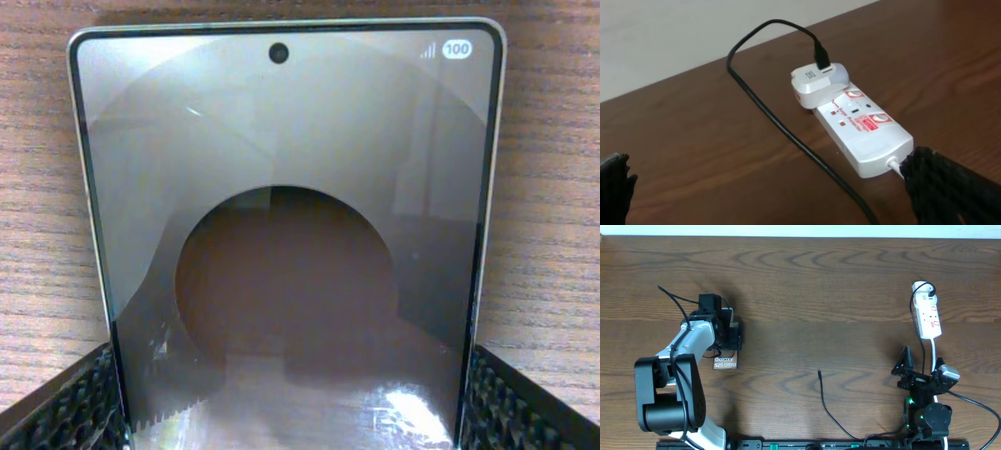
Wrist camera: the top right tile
> how much further forward from the fingertips to the socket at [862, 126]
A rough figure will do.
roughly 7 in
> How far is the white adapter at [813, 82] from where the fingertips are? A rough figure will do.
roughly 10 in
> Where does the socket at [862, 126] sit laterally compared with the fingertips? A rough figure will do.
4 in to the right
